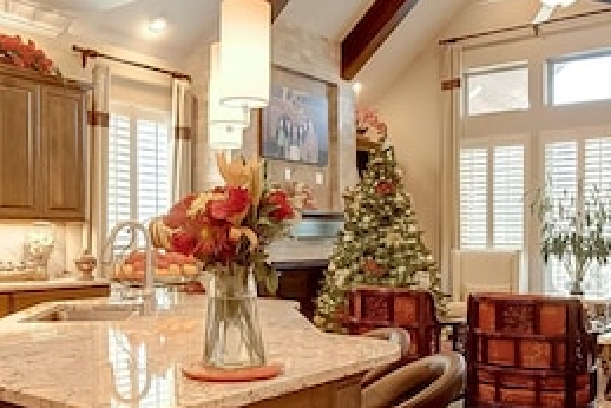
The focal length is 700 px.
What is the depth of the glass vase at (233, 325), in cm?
166.3
